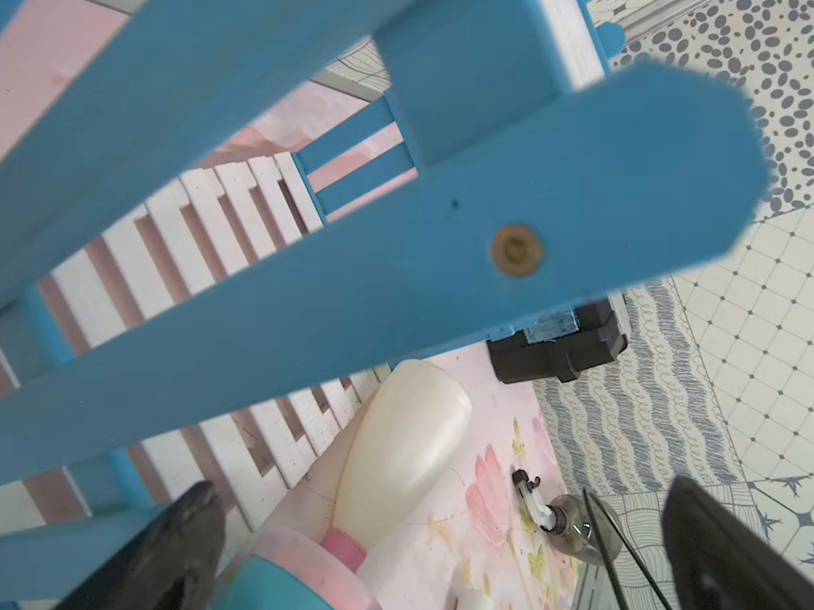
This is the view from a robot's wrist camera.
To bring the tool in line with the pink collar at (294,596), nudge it left.
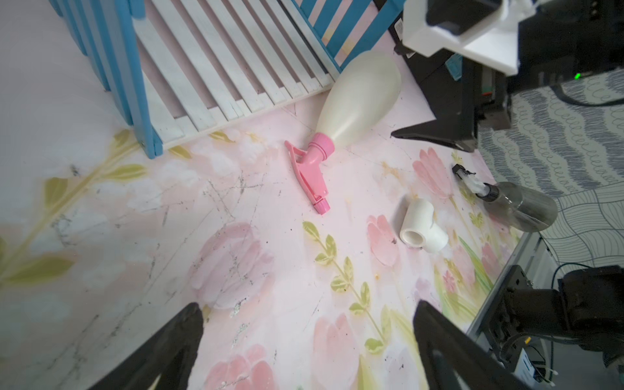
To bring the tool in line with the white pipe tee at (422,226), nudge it right.
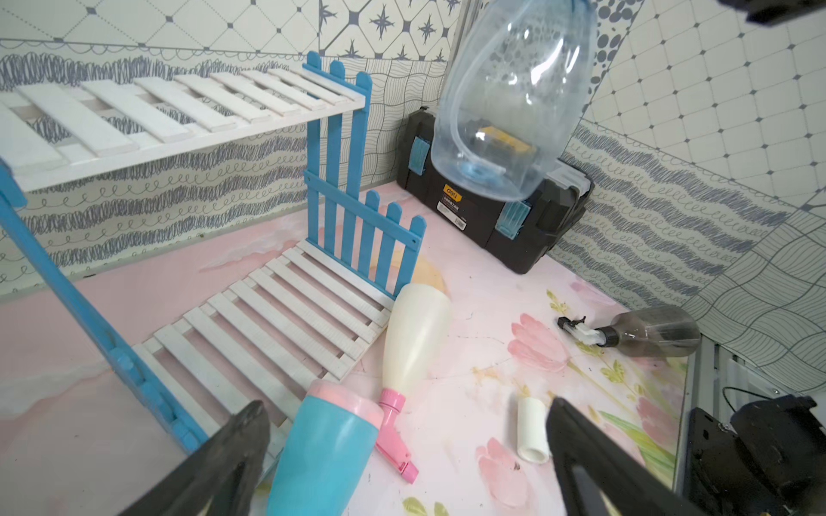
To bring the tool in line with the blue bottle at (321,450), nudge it left.
